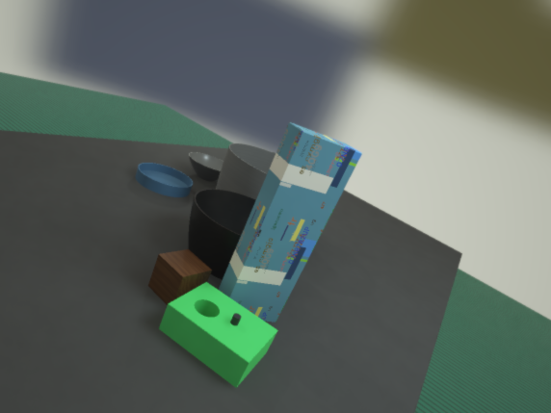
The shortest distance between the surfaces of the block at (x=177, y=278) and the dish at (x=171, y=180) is 26 cm.
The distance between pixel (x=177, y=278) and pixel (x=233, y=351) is 10 cm.
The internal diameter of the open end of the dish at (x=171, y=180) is 10 cm.
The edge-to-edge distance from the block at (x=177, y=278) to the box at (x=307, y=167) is 2 cm.
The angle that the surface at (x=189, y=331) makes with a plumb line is 0°.
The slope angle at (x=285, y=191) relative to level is 90°.
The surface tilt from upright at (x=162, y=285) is 0°.
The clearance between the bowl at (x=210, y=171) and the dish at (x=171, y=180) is 5 cm.
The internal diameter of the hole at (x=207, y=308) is 3 cm.
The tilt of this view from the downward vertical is 73°.
